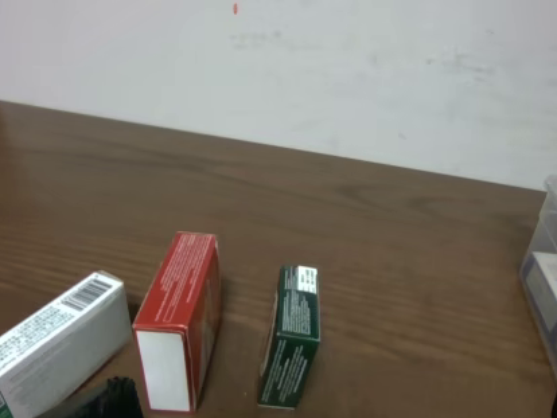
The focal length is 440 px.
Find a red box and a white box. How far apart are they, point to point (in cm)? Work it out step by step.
Red box: pixel (176, 324), depth ≈ 22.2 cm
White box: pixel (20, 375), depth ≈ 21.9 cm
Difference across the image ≈ 8.2 cm
Depth difference = 22.2 - 21.9 = 0.3 cm
Straight-line distance = √(difference across the image² + depth difference²) = √(8.2² + 0.3²) = 8.2 cm
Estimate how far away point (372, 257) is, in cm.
42.1
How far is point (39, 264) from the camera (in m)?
0.351
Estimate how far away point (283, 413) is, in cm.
26.9
